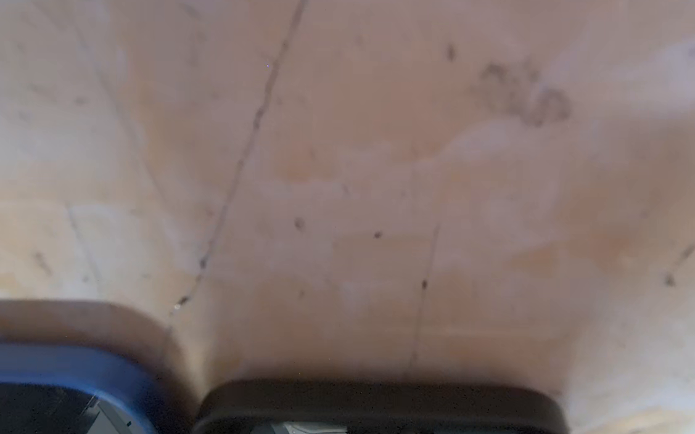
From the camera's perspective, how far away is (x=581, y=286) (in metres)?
0.065

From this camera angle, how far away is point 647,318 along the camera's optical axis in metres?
0.067

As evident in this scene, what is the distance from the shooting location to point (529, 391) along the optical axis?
7.9cm

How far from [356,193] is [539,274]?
0.032 metres

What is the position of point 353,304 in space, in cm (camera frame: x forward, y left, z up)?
(7.2, -0.1, -1.5)

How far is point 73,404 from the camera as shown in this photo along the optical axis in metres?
0.080

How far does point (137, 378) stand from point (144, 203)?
0.119ft

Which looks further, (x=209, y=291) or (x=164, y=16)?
(x=209, y=291)

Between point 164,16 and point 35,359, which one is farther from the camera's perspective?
point 35,359

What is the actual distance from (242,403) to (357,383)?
0.023m

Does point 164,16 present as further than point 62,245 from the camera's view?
No

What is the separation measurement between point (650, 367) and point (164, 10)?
9.5 centimetres

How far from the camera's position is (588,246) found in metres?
0.061

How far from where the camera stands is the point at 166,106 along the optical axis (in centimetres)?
5.8

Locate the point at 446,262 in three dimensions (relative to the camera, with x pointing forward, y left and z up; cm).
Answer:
(6.5, -1.6, -0.7)

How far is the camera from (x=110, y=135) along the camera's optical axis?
61 mm

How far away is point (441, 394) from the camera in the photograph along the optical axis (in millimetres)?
78

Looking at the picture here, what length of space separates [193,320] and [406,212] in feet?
0.148

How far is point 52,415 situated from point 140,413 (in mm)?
18

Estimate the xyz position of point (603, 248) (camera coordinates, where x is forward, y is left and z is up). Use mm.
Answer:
(61, -39, -5)

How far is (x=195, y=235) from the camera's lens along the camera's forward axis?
68 millimetres
